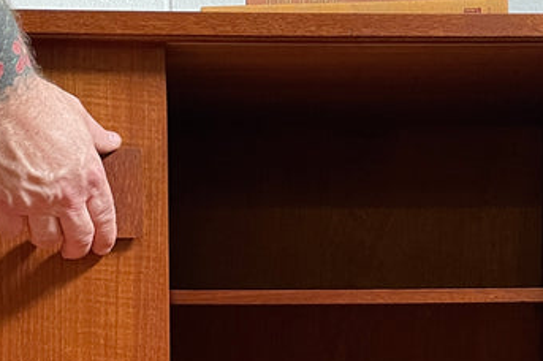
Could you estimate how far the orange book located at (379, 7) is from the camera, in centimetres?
Roughly 137.3 centimetres
